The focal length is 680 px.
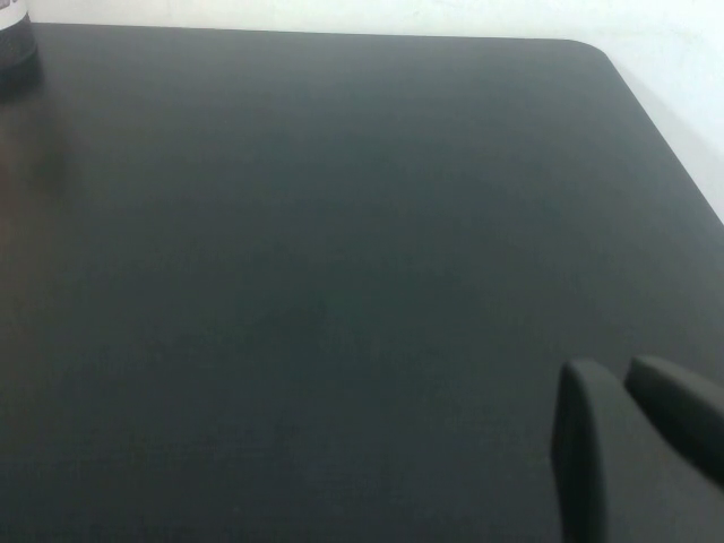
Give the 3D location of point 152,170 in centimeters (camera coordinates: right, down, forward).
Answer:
(-11.6, -6.3, 39.5)

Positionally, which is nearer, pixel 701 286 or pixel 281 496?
pixel 281 496

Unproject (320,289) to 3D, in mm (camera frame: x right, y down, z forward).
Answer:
(-16, 5, 336)

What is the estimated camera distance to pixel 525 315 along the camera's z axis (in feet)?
1.10

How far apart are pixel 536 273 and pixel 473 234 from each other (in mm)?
42

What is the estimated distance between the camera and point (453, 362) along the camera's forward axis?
1.013 ft

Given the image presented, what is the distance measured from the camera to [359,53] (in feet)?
1.76

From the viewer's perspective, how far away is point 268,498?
25.2 centimetres

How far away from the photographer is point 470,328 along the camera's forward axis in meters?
0.33

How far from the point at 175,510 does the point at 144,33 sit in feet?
1.32

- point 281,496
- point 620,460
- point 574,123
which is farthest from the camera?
point 574,123

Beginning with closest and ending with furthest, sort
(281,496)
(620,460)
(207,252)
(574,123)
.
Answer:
(620,460)
(281,496)
(207,252)
(574,123)

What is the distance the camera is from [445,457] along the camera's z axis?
272mm

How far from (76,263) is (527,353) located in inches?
8.69

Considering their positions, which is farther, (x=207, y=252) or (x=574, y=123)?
(x=574, y=123)

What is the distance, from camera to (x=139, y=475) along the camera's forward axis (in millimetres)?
255

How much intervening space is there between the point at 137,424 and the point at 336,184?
0.19 metres

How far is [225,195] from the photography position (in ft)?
1.26

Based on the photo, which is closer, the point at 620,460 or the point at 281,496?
the point at 620,460

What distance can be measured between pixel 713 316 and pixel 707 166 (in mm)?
312

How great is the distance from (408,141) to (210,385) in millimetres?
229

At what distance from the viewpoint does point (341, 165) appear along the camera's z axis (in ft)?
1.37

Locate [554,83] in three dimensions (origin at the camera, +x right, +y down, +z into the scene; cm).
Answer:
(15.6, -15.1, 52.9)
